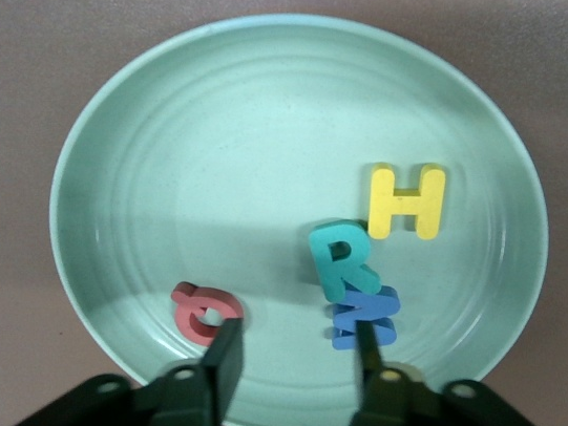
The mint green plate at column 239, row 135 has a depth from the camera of 16.6 cm.
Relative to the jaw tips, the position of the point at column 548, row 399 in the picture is lower.
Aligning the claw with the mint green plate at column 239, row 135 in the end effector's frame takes 2.4 cm to the left and 8.8 cm up.
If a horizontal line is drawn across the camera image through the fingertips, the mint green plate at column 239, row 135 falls above it.
